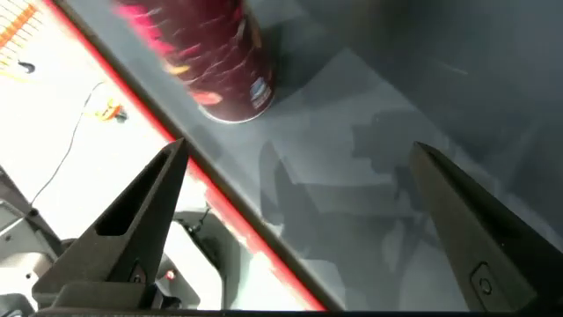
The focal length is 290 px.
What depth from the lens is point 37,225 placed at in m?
0.360

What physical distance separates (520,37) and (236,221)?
276 millimetres

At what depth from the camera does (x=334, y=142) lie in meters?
0.230

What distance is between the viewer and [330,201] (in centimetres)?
22.3

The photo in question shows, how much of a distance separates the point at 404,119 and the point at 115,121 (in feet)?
4.388

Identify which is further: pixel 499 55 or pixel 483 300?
pixel 499 55

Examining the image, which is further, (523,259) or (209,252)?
(209,252)

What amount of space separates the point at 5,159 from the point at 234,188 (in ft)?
5.359

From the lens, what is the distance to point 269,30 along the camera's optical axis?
25.0 centimetres

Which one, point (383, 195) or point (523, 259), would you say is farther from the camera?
point (383, 195)

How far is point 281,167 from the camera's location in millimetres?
229

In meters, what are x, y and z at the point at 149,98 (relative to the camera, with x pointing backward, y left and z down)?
(-0.245, 0.114, -0.049)

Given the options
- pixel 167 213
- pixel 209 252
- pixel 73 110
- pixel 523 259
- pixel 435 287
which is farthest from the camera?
pixel 73 110

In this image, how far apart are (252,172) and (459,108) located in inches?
6.83

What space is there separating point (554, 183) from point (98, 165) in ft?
4.738

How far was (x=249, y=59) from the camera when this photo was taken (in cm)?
16.3

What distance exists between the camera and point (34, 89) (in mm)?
1336

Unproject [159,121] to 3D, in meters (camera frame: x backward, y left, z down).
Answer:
(-0.239, 0.102, -0.029)

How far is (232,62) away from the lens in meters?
0.152

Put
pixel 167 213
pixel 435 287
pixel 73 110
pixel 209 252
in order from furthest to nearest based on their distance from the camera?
pixel 73 110
pixel 209 252
pixel 435 287
pixel 167 213

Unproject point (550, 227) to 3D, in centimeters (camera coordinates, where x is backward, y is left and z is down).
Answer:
(-20.8, -19.8, 5.4)

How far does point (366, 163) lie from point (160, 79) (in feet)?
0.617

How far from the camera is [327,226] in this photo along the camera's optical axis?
220 millimetres
